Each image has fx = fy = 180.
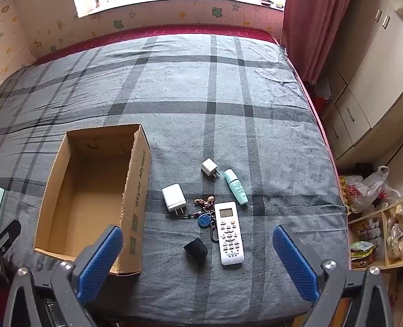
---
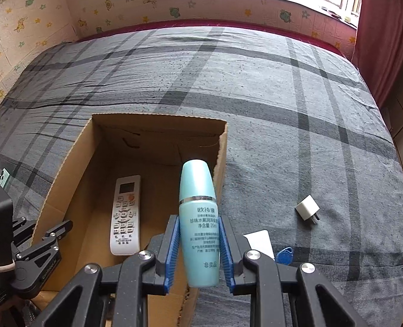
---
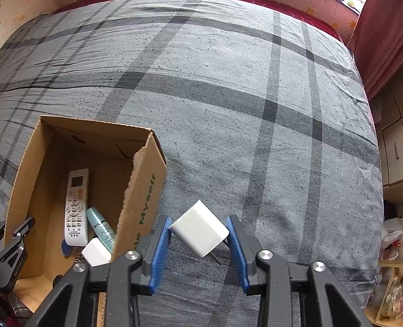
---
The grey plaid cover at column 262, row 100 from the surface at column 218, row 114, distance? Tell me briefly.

approx 4.0 inches

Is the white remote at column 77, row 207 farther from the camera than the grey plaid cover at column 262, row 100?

nope

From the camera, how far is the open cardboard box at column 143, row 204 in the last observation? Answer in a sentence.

That's 8.0 inches.

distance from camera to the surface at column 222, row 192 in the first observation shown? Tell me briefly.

About 16.3 inches.

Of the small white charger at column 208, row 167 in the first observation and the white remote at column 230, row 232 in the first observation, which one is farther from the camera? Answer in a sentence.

It would be the small white charger.

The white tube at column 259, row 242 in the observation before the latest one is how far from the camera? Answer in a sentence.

It's 8.8 inches away.

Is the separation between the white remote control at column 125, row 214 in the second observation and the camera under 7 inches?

nope

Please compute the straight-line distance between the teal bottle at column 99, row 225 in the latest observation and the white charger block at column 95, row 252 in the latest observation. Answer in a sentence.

I get 1.7 inches.

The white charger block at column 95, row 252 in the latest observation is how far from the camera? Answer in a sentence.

The white charger block at column 95, row 252 in the latest observation sits about 8.5 inches away.

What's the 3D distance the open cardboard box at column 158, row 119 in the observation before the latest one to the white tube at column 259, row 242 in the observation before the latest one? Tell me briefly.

Best guess: 8.4 inches.

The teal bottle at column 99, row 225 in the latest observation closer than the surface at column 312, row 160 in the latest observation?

yep

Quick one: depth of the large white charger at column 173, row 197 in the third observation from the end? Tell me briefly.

Looks like 15.2 inches.

